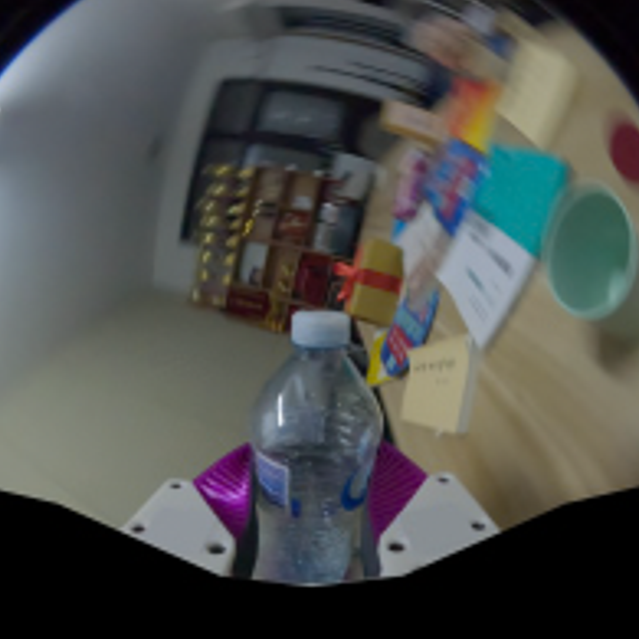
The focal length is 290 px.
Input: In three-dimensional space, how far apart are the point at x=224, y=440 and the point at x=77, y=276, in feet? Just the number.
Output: 6.9
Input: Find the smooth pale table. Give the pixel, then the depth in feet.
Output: x=529, y=407, 0.7 feet
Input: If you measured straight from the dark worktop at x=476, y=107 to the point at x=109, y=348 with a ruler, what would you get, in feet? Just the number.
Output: no dark worktop visible
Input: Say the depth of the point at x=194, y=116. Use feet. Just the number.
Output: 8.8
